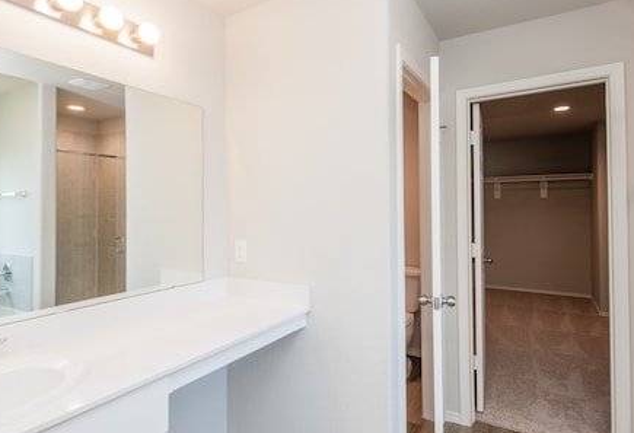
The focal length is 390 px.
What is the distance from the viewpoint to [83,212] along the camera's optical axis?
1.59 meters

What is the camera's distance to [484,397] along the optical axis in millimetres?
2782

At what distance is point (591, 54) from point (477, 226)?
1.10 meters

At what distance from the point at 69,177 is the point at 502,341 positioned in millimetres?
3965

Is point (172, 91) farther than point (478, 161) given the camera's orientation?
No

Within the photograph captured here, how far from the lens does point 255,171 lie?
204cm

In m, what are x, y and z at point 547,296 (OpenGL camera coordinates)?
(3.31, -1.16, -5.79)

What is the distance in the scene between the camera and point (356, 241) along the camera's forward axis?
5.70ft

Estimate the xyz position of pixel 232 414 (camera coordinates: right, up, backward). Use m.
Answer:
(-0.47, -1.08, -2.14)

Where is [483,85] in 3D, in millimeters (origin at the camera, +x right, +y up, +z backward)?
(1003, 795, -2414)

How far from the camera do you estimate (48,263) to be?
4.75 ft

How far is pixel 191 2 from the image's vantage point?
1.95m

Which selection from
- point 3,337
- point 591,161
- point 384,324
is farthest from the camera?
point 591,161

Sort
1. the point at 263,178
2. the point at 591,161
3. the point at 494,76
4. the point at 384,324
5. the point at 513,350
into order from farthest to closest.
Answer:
the point at 591,161, the point at 513,350, the point at 494,76, the point at 263,178, the point at 384,324

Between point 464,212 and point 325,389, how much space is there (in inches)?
53.3

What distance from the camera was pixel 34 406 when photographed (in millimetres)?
947

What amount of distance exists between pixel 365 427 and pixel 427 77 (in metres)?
1.79

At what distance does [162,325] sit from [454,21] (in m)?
2.24

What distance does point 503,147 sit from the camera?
6.32 meters

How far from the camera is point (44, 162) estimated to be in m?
1.44

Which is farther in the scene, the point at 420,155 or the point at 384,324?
the point at 420,155

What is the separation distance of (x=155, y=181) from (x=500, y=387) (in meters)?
2.78

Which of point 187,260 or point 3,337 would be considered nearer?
point 3,337
